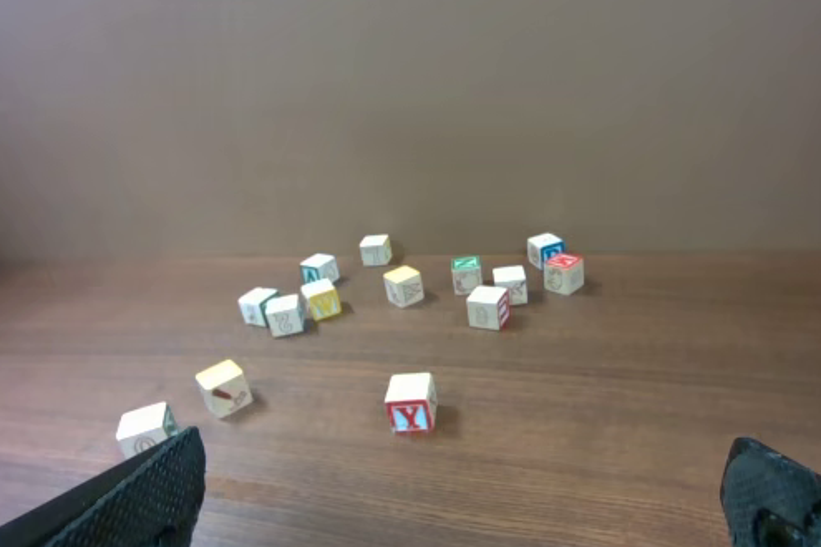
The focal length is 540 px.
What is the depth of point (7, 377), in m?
0.531
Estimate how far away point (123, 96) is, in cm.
69.3
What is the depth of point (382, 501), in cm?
33.2
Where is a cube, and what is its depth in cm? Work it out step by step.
Pixel: (412, 388)
Edges: (409, 373), (413, 431)
Apparent size = √((413 - 409)² + (431 - 373)²) = 58 px
Actual size ≈ 4.1 cm
Distance from the camera = focal length · actual size / apparent size = 540 · 4.1 / 58 = 38.2 cm
